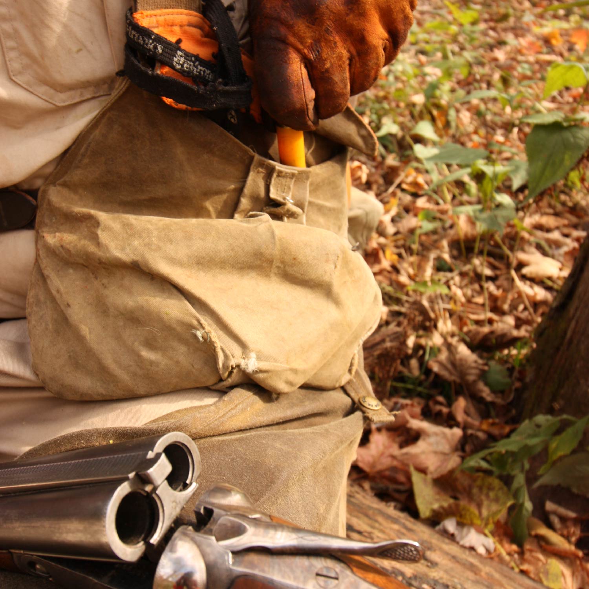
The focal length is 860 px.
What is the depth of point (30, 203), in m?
0.63
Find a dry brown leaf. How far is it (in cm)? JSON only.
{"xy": [463, 370], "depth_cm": 97.0}
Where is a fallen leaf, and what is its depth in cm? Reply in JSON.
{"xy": [461, 497], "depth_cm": 82.3}
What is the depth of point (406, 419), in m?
0.93
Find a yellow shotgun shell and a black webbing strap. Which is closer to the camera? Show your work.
Yellow shotgun shell: at (291, 147), depth ≈ 67.1 cm
Black webbing strap: at (185, 89), depth ≈ 59.1 cm
Comparison: 59.1 < 67.1
Closer to the camera: black webbing strap
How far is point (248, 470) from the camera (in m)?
0.59
